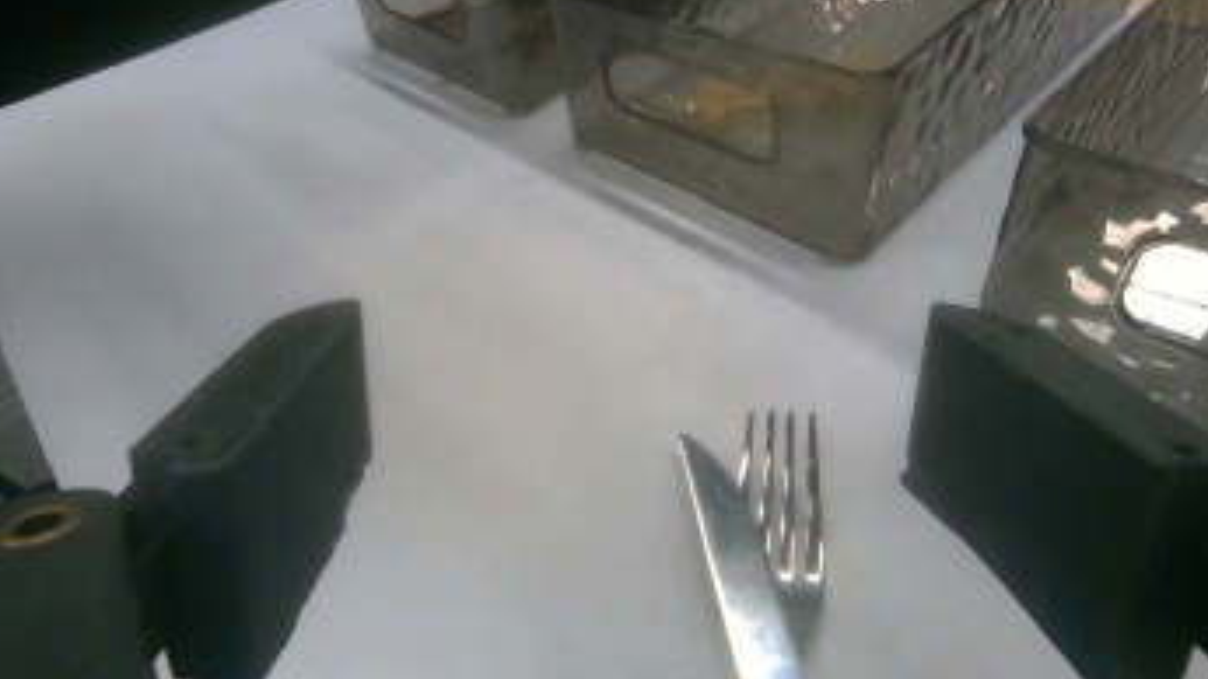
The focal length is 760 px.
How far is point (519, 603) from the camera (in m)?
0.20
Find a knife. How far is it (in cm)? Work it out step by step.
Pixel: (765, 649)
Opposite edges: (711, 581), (765, 566)
Size in the image = sqrt((765 - 711)^2 + (581 - 566)^2) = 56 px
Physical size: about 1.4 cm
Distance from the camera = focal length * physical size / size in the image = 760 * 1.4 / 56 = 19.0 cm
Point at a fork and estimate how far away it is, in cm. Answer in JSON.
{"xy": [786, 498], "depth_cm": 21.0}
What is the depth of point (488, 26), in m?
0.36
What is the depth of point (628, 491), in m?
0.22
